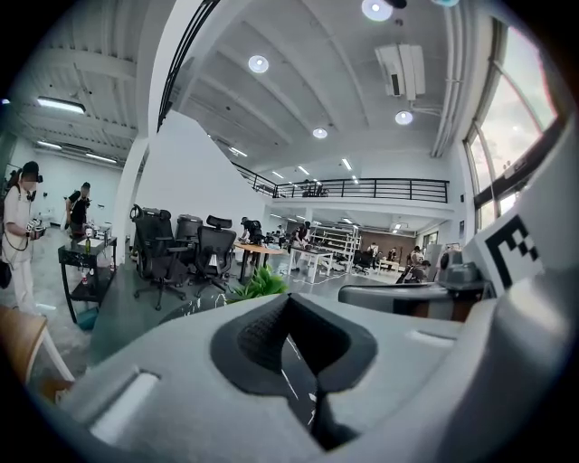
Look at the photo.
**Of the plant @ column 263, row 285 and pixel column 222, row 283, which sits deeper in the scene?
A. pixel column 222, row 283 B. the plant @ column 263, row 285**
A

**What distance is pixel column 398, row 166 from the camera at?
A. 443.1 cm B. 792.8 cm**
A

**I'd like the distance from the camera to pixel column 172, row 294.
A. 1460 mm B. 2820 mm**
A

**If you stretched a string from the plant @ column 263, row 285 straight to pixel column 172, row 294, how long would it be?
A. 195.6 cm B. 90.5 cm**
A

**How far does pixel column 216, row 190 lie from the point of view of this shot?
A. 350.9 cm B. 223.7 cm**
A

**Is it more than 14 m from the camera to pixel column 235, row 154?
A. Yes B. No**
B

